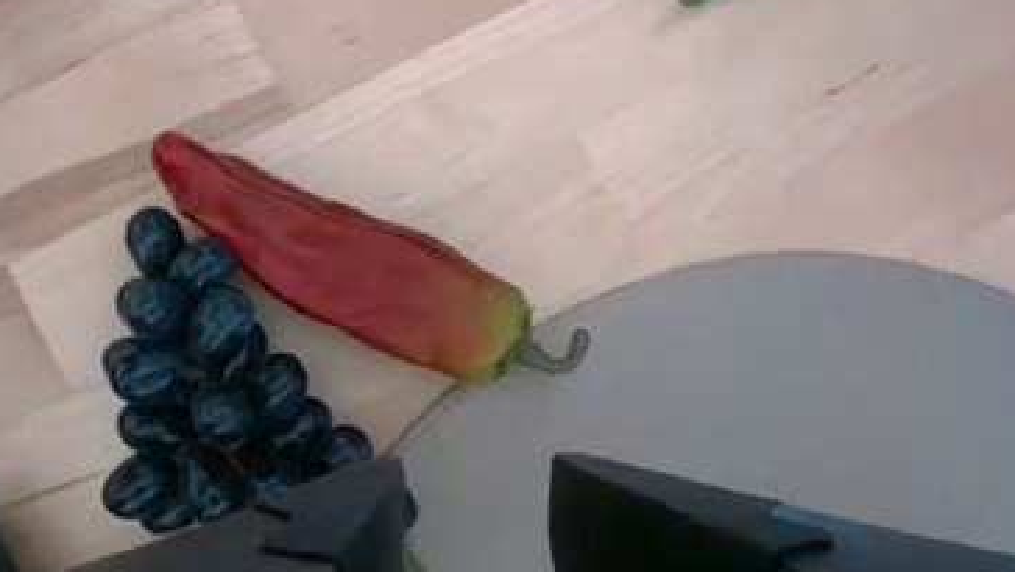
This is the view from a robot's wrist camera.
For a 2.5 inches opening, is the red pepper located at (366,277) narrow enough? Return a boolean. True
Please, the length of the red pepper located at (366,277)? Use inches. A rough figure will do. Say it as you would aloud. Six inches
